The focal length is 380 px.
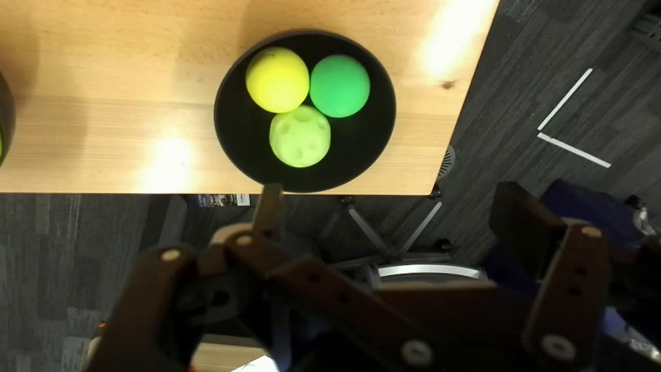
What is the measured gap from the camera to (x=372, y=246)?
188.2 cm

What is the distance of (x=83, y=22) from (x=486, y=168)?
1.640 metres

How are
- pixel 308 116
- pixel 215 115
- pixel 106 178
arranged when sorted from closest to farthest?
pixel 215 115 → pixel 308 116 → pixel 106 178

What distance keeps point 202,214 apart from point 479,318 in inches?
63.24

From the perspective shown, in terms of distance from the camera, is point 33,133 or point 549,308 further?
point 33,133

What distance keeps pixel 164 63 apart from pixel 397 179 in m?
0.305

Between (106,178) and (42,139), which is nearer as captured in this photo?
(42,139)

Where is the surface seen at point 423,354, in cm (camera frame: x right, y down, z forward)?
(1.6, 2.9, 6.7)

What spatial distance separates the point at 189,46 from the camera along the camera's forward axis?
0.366m

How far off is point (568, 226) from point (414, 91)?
33.3 centimetres

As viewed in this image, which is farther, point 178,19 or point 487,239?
point 487,239

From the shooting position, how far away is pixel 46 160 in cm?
42.0

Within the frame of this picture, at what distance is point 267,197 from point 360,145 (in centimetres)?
28.1

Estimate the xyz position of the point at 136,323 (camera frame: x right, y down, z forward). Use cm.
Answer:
(-4.1, 2.8, 8.0)

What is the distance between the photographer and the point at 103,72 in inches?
14.57

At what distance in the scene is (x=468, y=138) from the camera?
62.52 inches

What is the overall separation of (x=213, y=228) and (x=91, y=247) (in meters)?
0.558

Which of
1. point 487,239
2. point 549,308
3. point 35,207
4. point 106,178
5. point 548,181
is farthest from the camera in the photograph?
point 487,239

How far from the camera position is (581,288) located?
83 mm

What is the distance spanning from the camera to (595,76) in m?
1.485

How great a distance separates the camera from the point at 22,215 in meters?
1.513

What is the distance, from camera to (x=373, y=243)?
1.864 meters

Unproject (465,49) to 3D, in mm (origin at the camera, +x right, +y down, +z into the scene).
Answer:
(142, -148, 405)
